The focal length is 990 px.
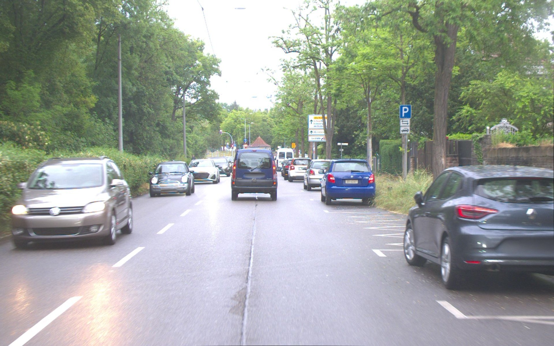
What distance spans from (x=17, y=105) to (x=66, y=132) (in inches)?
276

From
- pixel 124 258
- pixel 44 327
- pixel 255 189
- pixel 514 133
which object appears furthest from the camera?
pixel 514 133

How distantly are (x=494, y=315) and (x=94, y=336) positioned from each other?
3.94 m

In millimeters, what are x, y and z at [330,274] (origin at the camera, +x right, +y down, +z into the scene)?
(732, 1371, 12989)

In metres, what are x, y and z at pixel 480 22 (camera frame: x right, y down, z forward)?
(5.00, -3.57, 24.10)

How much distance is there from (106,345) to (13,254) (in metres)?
8.58

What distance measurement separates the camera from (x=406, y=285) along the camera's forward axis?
12124 mm

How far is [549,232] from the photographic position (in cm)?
1090

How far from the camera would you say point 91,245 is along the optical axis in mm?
17289

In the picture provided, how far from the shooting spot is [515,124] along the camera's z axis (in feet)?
122

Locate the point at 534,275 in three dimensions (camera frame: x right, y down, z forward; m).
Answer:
(2.93, 1.19, 11.19)

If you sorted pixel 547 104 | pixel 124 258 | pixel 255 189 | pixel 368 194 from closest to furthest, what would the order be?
1. pixel 124 258
2. pixel 368 194
3. pixel 255 189
4. pixel 547 104

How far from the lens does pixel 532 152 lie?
30.6 m

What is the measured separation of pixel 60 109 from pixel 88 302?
4840 cm

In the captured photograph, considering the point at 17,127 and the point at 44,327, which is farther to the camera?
the point at 17,127

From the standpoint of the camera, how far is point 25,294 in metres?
11.3

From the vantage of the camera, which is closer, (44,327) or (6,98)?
(44,327)

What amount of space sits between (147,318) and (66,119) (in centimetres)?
5042

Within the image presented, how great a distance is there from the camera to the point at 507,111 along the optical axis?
41.9 m

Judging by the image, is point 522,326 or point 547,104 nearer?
point 522,326

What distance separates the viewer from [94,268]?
44.5 ft

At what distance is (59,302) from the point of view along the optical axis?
1042cm

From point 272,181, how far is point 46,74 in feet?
73.1
